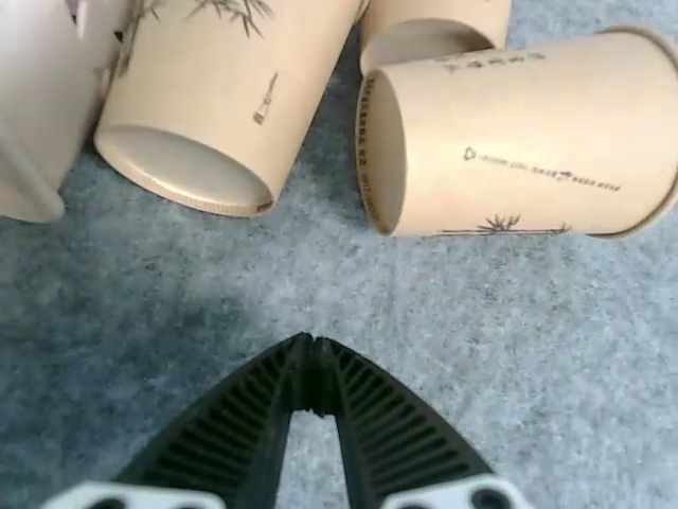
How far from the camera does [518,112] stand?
0.441ft

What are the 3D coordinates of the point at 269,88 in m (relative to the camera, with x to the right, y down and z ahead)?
(-0.023, -0.046, 0.133)

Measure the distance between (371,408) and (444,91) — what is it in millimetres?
88

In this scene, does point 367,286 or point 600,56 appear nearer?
point 600,56

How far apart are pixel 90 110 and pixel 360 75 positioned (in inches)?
4.28

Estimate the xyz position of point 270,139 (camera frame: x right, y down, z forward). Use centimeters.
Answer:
(-2.3, -3.3, 13.6)

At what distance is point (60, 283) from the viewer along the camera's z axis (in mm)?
153

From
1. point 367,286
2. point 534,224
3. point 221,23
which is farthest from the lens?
point 367,286

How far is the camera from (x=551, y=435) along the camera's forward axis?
0.555ft

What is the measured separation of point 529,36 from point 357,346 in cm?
18.0

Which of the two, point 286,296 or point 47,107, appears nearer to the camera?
point 47,107

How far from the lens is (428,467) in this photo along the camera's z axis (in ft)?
0.272

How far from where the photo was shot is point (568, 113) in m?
0.136

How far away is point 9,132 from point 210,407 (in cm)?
8.3

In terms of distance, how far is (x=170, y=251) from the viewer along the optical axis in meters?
0.164

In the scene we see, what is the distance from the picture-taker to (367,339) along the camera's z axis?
167 mm

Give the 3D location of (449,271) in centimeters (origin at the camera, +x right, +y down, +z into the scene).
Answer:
(3.7, 0.7, 18.3)

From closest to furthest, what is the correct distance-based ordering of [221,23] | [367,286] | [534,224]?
[221,23] < [534,224] < [367,286]

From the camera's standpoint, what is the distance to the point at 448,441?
8.9cm

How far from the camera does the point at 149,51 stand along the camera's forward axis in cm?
12.6

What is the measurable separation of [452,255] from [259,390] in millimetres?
105

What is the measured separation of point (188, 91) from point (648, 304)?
0.191 m

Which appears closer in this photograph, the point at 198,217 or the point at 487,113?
the point at 487,113
